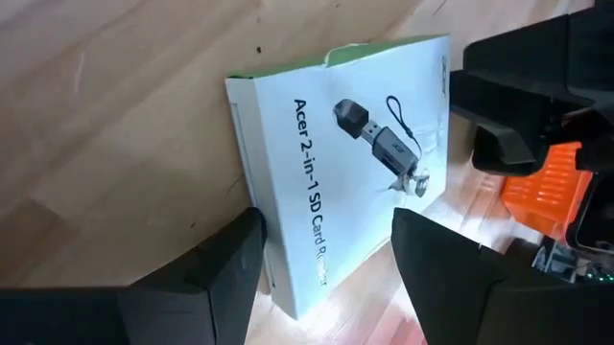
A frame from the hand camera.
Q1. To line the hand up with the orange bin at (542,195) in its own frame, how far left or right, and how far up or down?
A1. 19 centimeters right; 5 centimeters down

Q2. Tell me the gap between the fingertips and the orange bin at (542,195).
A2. 24 centimeters

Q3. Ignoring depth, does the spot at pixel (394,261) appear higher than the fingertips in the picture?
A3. no

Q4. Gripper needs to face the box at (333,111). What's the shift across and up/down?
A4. 0 centimeters left; 4 centimeters up

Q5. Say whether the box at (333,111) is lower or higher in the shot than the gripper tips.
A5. higher

